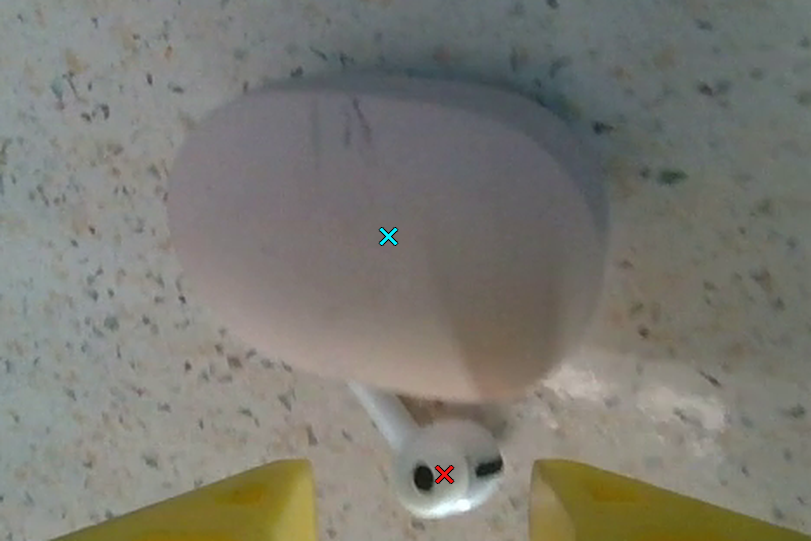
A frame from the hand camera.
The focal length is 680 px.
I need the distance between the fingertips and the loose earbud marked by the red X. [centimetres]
1.9 cm
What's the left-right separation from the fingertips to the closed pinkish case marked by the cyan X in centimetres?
0.4 cm left
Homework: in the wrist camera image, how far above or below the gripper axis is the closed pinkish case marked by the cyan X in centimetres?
3.6 cm up
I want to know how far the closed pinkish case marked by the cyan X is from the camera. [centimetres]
8.4 cm
